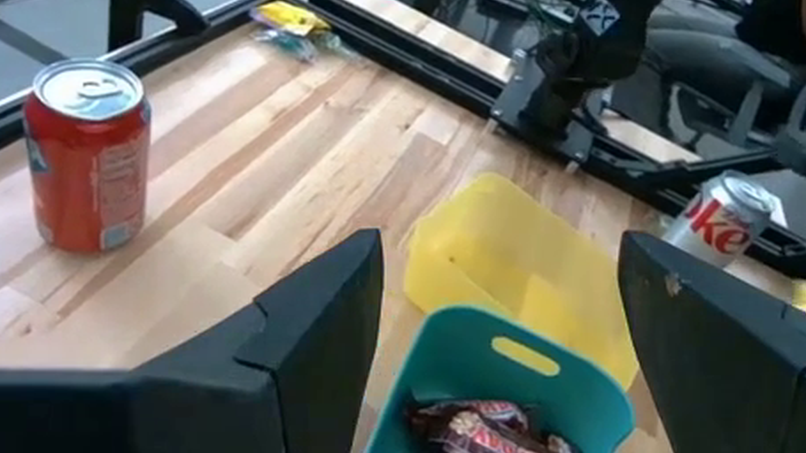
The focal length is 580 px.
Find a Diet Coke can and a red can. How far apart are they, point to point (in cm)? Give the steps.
Diet Coke can: at (723, 216), depth ~ 53.2 cm
Red can: at (87, 156), depth ~ 33.0 cm
Difference across the image ~ 46.6 cm
Depth difference = 53.2 - 33.0 = 20.2 cm
Straight-line distance = sqrt(difference across the image**2 + depth difference**2) = sqrt(46.6**2 + 20.2**2) = 50.8 cm
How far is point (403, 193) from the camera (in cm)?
55.0
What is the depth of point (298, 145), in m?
0.55
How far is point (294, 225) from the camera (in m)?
0.47
